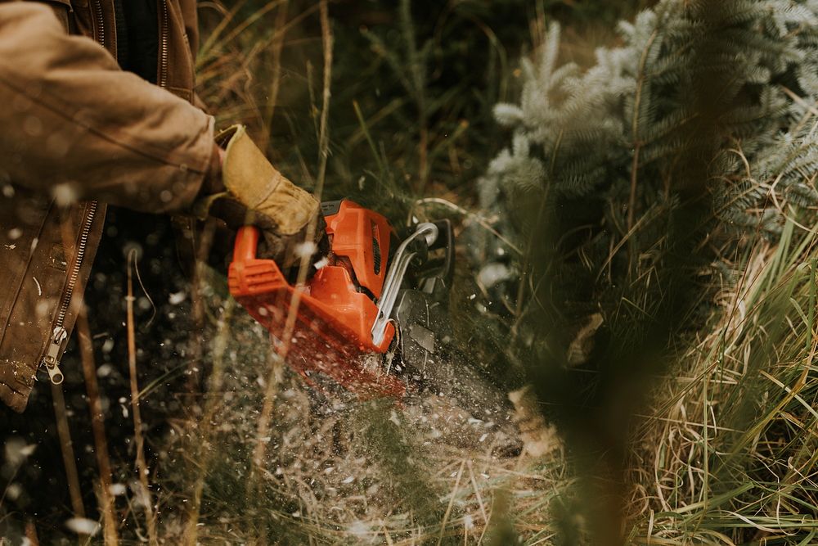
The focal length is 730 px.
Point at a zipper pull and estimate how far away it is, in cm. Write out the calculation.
Pixel: (56, 354)
Opposite edges: (51, 382), (59, 326)
Apparent size = sqrt((59 - 51)^2 + (382 - 326)^2) = 57 px
True size: about 6.5 cm
Depth = focal length * true size / apparent size = 730 * 6.5 / 57 = 83.2 cm
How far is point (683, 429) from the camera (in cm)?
88.6
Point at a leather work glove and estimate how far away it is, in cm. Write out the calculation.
Pixel: (261, 200)
Opposite edges: (215, 150), (310, 253)
Apparent size = sqrt((310 - 215)^2 + (253 - 150)^2) = 140 px
True size: about 15.8 cm
Depth = focal length * true size / apparent size = 730 * 15.8 / 140 = 82.4 cm
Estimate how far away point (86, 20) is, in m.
0.80
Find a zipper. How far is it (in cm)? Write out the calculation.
Pixel: (65, 302)
Opposite edges: (49, 377), (93, 200)
Apparent size = sqrt((93 - 49)^2 + (377 - 200)^2) = 182 px
True size: about 20.7 cm
Depth = focal length * true size / apparent size = 730 * 20.7 / 182 = 83.0 cm
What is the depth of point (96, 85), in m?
0.68
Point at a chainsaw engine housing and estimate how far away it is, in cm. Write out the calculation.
Pixel: (352, 300)
Opposite edges: (233, 296), (442, 300)
Apparent size = sqrt((442 - 233)^2 + (300 - 296)^2) = 209 px
True size: about 26.5 cm
Depth = focal length * true size / apparent size = 730 * 26.5 / 209 = 92.6 cm
